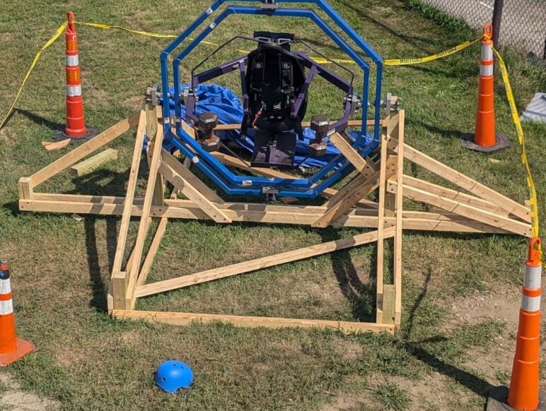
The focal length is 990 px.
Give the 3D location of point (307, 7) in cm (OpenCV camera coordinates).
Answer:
(53, -308, 1529)

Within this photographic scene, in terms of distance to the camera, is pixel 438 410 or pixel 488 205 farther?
pixel 488 205

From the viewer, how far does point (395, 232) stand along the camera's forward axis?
8599 millimetres

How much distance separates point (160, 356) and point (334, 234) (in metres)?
2.41

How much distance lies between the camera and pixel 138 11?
49.0 ft

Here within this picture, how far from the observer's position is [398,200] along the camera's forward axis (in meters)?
8.31

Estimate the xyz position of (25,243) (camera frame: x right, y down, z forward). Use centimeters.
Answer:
(-226, 35, 897)

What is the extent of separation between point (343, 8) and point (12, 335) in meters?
9.28

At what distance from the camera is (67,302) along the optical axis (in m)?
8.14

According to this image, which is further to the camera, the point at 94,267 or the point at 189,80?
the point at 189,80

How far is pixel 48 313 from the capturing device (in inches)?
315

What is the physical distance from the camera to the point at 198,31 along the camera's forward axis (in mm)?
14282

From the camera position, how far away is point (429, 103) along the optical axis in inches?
474

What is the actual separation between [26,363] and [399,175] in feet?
11.3

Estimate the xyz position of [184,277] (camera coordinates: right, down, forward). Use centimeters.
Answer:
(-74, 61, 827)

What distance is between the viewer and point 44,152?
35.1 feet

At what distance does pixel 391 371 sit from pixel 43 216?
12.5 feet

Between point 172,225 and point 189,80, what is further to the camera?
point 189,80

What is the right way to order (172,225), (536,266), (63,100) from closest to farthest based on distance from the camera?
(536,266)
(172,225)
(63,100)

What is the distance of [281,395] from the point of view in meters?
7.14

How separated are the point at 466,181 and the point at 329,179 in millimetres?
1253

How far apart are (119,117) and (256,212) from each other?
10.2ft

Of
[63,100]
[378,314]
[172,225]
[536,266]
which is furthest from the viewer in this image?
[63,100]
